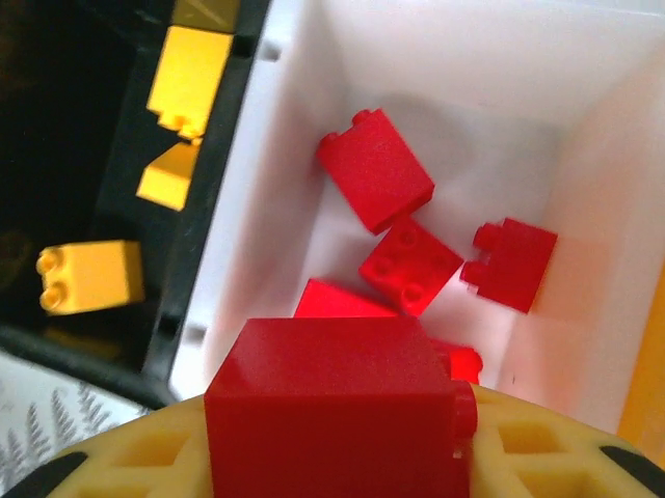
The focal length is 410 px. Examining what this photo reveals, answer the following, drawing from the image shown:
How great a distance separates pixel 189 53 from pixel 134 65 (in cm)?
6.1

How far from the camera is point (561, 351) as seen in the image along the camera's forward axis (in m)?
0.12

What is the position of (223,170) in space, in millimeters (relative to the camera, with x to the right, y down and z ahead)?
(-34, -24, 123)

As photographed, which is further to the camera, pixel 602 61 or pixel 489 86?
pixel 489 86

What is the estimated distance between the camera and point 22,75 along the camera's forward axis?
164 millimetres

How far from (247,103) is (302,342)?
0.08 m

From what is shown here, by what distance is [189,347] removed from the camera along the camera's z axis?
0.12 m

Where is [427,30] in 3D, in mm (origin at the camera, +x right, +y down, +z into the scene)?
(29, -69, 128)

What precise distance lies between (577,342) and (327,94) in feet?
0.40

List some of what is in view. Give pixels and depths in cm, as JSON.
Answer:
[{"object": "single brick", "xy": [333, 405], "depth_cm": 5.7}]

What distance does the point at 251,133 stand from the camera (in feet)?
0.40

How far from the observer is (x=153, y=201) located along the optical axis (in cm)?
21.2

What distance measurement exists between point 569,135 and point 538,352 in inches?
3.55

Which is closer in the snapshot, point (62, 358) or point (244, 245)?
point (244, 245)

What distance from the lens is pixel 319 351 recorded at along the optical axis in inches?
2.79

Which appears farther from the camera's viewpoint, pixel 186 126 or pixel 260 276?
pixel 186 126

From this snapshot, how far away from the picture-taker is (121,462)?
61 millimetres

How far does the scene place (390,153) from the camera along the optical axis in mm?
157
